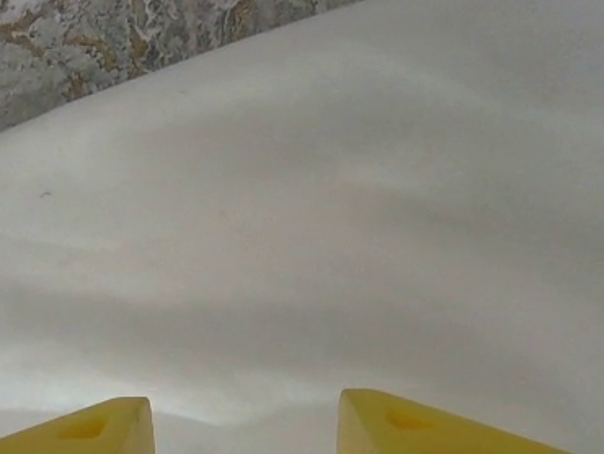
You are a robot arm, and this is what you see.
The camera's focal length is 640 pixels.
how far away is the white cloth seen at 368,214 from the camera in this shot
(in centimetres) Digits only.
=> 13.3
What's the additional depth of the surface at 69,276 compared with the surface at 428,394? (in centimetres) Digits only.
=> 2.2
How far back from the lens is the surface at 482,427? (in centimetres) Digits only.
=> 8.2
